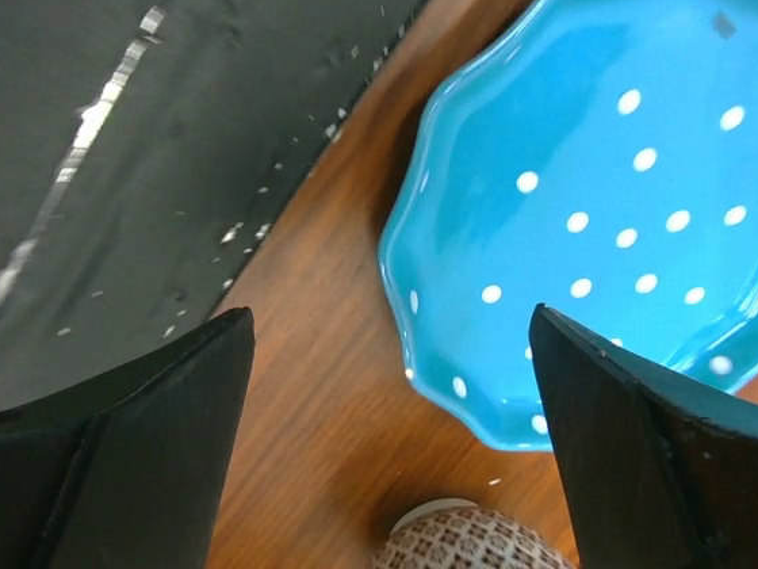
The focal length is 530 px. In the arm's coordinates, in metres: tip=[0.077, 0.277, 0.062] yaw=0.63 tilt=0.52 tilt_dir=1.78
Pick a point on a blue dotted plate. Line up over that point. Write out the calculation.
Blue dotted plate: pixel (630, 190)
Where the gripper would land: (360, 247)
Offset right in the image ≈ 0.102 m
Offset up in the image ≈ 0.019 m
Image right, in the arm's axes = (cos(yaw), sin(yaw)) = (cos(0.63), sin(0.63)) = (0.808, 0.589)
Image up, in the arm's axes = (-sin(yaw), cos(yaw)) = (-0.589, 0.808)
Move = offset right × image right + offset up × image up = 0.102 × (0.808, 0.589) + 0.019 × (-0.589, 0.808) = (0.071, 0.075) m
Goal = tip + move = (0.077, 0.277) + (0.071, 0.075) = (0.148, 0.352) m
Distance to move = √(0.071² + 0.075²) = 0.103 m
Lined up before moving (within 0.02 m)? 0.103 ≥ 0.02, so no
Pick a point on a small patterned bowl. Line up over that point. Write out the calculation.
Small patterned bowl: pixel (474, 546)
Where the gripper would land: (360, 247)
Offset right in the image ≈ 0.036 m
Offset up in the image ≈ -0.113 m
Image right, in the arm's axes = (cos(yaw), sin(yaw)) = (cos(0.63), sin(0.63)) = (0.808, 0.589)
Image up, in the arm's axes = (-sin(yaw), cos(yaw)) = (-0.589, 0.808)
Move = offset right × image right + offset up × image up = 0.036 × (0.808, 0.589) + (-0.113) × (-0.589, 0.808) = (0.096, -0.070) m
Goal = tip + move = (0.077, 0.277) + (0.096, -0.070) = (0.173, 0.207) m
Distance to move = √(0.096² + (-0.070)²) = 0.119 m
Lined up before moving (within 0.02 m)? 0.119 ≥ 0.02, so no
